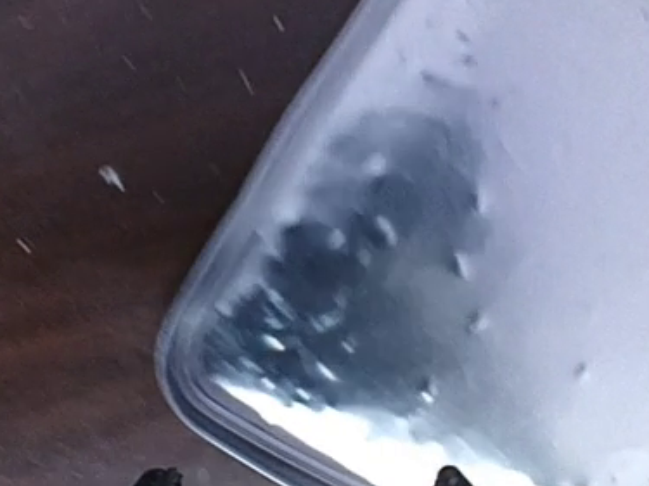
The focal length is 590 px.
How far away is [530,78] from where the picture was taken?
0.153m

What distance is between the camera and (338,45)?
14.8 centimetres

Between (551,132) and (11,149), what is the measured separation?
0.152m

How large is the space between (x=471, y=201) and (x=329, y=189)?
0.038 meters

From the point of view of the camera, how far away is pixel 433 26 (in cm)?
15.1

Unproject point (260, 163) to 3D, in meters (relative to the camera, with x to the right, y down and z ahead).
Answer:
(-0.016, -0.020, 0.148)

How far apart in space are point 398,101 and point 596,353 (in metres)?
0.092

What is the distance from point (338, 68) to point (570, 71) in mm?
68

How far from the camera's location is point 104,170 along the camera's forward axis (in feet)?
0.489

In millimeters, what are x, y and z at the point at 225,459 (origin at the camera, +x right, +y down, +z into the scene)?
(-26, 60, 153)

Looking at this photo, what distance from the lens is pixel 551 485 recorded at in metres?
0.157

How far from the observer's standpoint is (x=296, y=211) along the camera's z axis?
0.150 meters

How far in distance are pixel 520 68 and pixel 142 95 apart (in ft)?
0.343

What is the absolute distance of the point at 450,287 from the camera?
153 millimetres

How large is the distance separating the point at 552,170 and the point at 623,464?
0.094 meters

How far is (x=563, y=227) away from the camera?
15.5 centimetres

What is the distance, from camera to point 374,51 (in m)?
0.150

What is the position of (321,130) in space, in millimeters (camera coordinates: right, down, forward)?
(-1, -29, 150)
